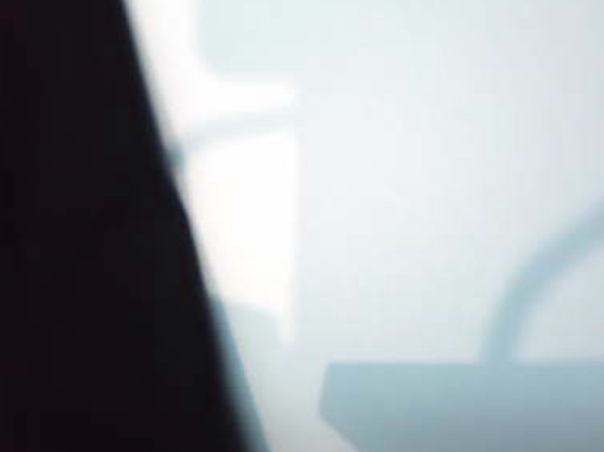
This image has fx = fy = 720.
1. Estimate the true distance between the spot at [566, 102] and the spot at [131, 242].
Measured in 3D, the distance from the spot at [566, 102] to the spot at [131, 242] is 7.8 cm.
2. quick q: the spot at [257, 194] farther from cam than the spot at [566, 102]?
yes
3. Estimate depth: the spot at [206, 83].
By my estimate, the spot at [206, 83] is 12.0 cm from the camera.
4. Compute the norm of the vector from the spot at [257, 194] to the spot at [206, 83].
In the real scene, the spot at [257, 194] and the spot at [206, 83] are separated by 2.0 cm, point to point.
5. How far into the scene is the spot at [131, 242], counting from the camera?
The spot at [131, 242] has a depth from the camera of 13.1 cm.
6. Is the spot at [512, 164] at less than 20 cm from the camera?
yes
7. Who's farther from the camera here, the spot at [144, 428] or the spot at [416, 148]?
Looking at the spot at [144, 428] and the spot at [416, 148], the one further back is the spot at [144, 428].
